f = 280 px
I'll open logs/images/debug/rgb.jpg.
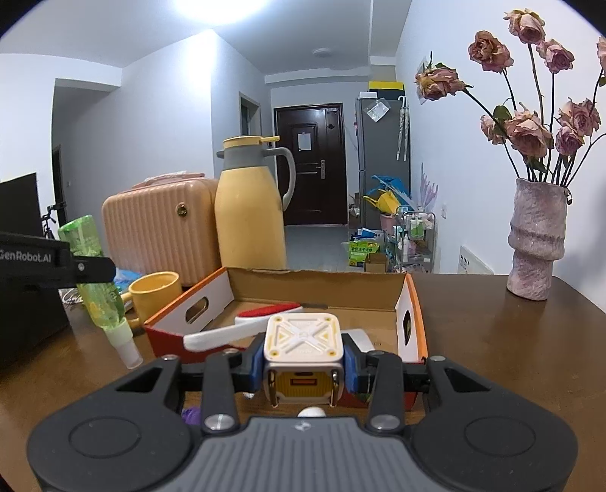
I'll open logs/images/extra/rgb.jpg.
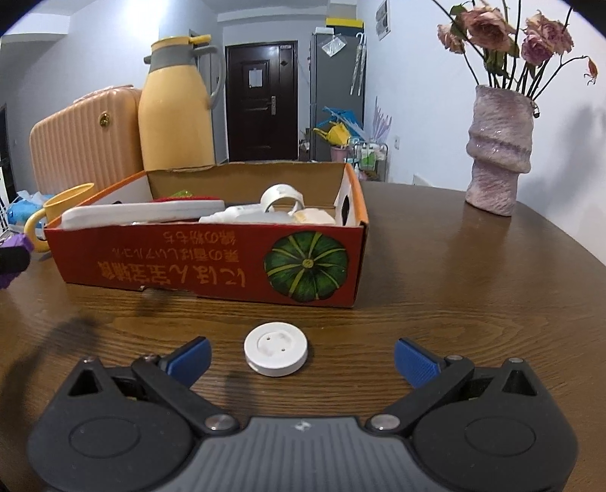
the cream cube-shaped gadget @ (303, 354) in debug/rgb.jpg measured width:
1.2 inches
